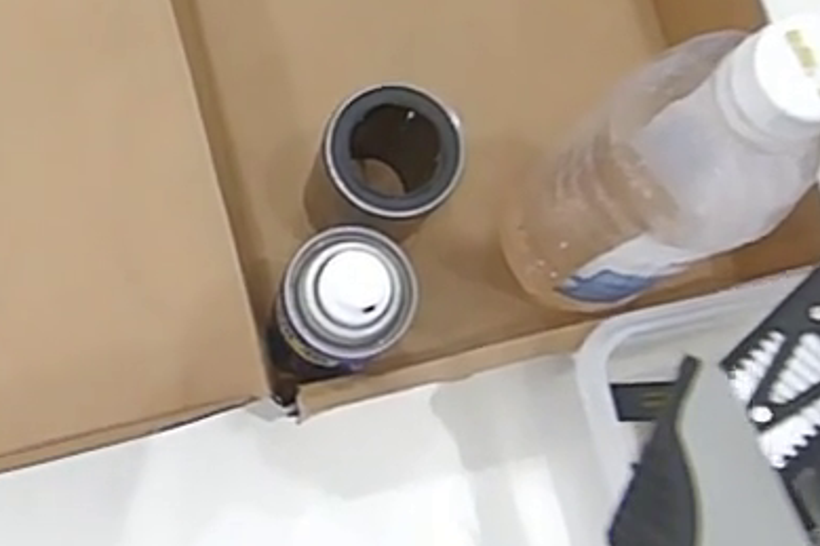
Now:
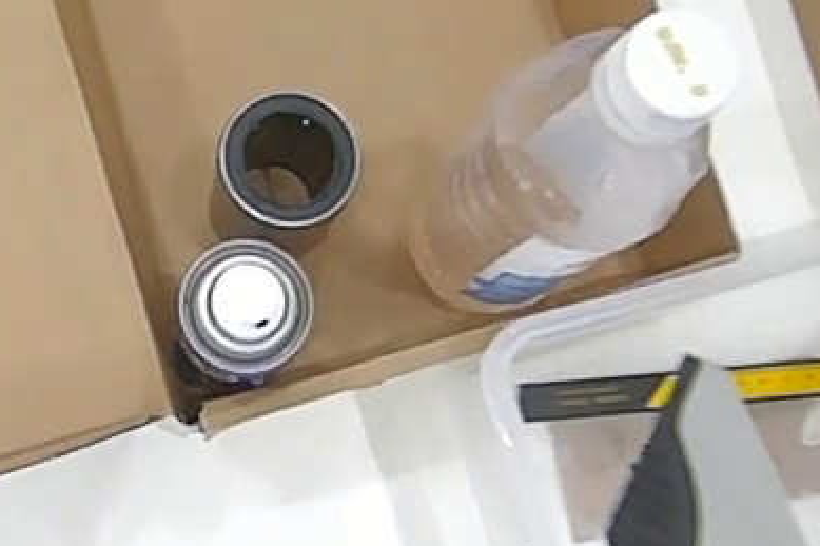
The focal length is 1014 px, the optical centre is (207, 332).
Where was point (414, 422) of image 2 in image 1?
[500, 416]
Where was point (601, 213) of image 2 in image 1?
[707, 215]
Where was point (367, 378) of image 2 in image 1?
[456, 371]
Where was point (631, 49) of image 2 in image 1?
[759, 50]
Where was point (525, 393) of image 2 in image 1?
[617, 391]
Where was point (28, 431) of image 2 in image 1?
[128, 406]
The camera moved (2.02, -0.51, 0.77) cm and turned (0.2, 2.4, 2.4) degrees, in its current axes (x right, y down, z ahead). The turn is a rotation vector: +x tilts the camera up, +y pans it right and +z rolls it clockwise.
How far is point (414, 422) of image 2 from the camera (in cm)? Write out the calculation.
Match in image 1: (500, 416)
Lens distortion: small
Corrected for the turn = (500, 416) rotated by (-0.2, -2.4, -2.4) degrees = (458, 407)
Shift in x = 458 - 414 = 44 px
Pixels from centre = 458 - 207 = 251 px
Depth = (focal length · move right - pixels from centre · move ahead) / shift = (1014 · 2.02 - 251 · 0.77) / 44 = (2048.28 - 193.27) / 44 = 1855.01 / 44 = 42.2 cm
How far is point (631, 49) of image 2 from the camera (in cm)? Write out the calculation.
Match in image 1: (759, 50)
Lens distortion: too large to triangulate
Estimated depth ≈ 25.0 cm
